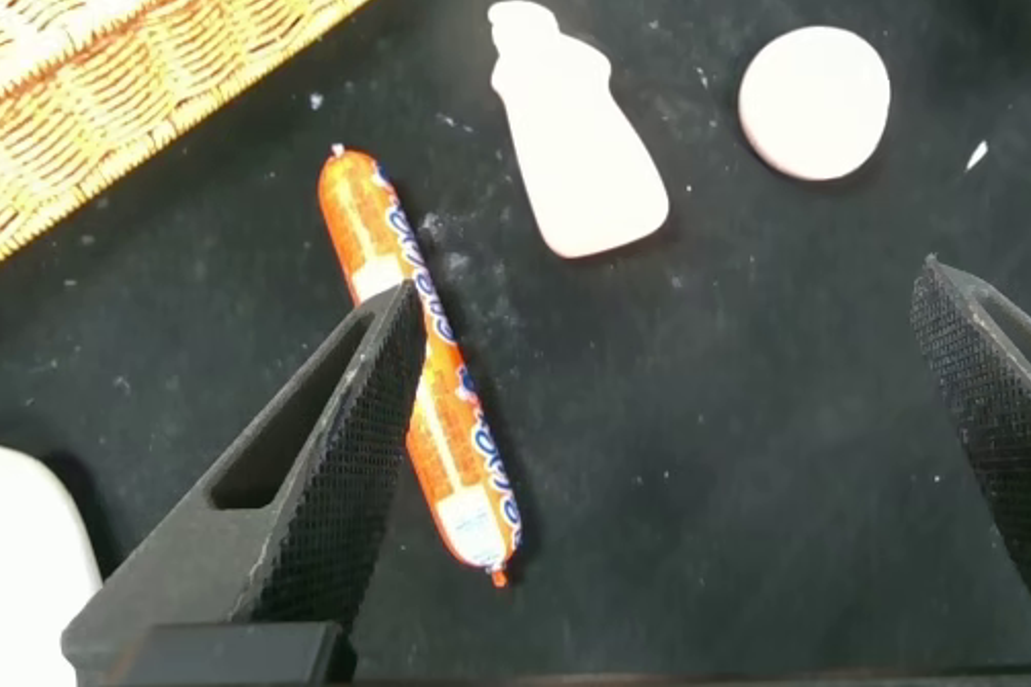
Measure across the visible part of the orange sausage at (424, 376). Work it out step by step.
Physical size ≈ 17.6 cm
Edges: (339, 147), (503, 585)
Size in pixels = √((503 - 339)² + (585 - 147)²) = 468 px
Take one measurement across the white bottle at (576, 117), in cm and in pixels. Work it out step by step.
Physical size ≈ 4.5 cm
Edges: (516, 138), (615, 105)
Size in pixels = √((615 - 516)² + (138 - 105)²) = 104 px
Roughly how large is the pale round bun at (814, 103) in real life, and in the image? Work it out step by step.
Physical size ≈ 6.8 cm
Edges: (814, 27), (814, 179)
Size in pixels = 179 - 27 = 152 px
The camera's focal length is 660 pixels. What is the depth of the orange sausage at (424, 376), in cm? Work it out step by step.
Distance = focal length × physical size / size in pixels = 660 × 17.6 / 468 = 24.8 cm
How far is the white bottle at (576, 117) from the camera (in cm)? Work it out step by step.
Distance = focal length × physical size / size in pixels = 660 × 4.5 / 104 = 28.6 cm
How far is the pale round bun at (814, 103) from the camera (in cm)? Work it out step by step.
Distance = focal length × physical size / size in pixels = 660 × 6.8 / 152 = 29.5 cm
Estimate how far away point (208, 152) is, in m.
0.269
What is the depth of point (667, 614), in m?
0.248
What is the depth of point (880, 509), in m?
0.274
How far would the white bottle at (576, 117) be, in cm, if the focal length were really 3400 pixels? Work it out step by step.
Distance = focal length × physical size / size in pixels = 3400 × 4.5 / 104 = 147.1 cm
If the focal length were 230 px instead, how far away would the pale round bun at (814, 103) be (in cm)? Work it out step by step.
Distance = focal length × physical size / size in pixels = 230 × 6.8 / 152 = 10.3 cm
